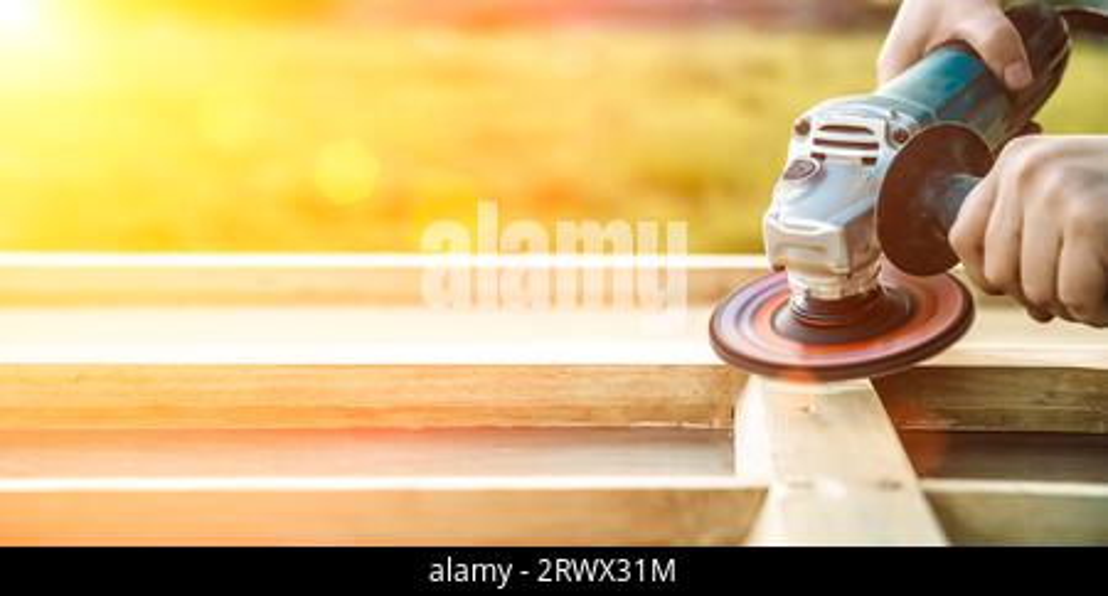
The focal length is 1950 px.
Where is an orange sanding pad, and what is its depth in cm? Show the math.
Position in the image: (848, 346)
Opposite edges: (712, 341), (971, 318)
Apparent size = √((971 - 712)² + (341 - 318)²) = 260 px
Real size ≈ 12.5 cm
Depth = focal length × real size / apparent size = 1950 × 12.5 / 260 = 93.8 cm
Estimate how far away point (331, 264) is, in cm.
111.6
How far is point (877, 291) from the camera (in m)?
0.959
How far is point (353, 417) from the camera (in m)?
0.948
